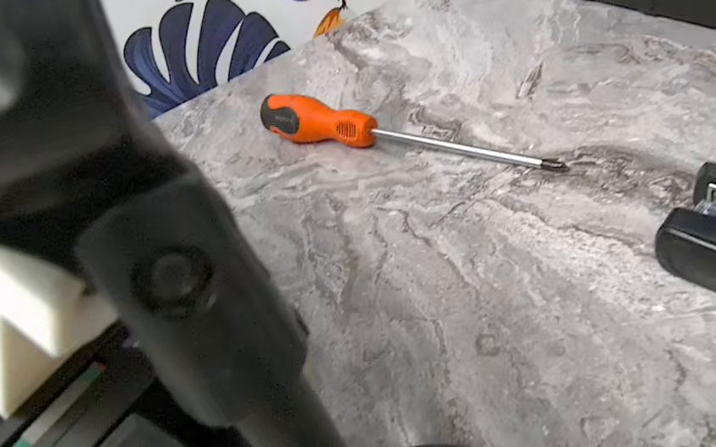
does pixel 431,103 exceed 0.72 m in distance from the camera
no
What is the distance between the camera and pixel 388,191? Use a full sentence.
The estimated depth of pixel 388,191 from the camera is 0.389 m.
What's the distance to pixel 685,242 from the camera position? Use a full sentence.
Seen from the camera, pixel 685,242 lies at a depth of 0.242 m.
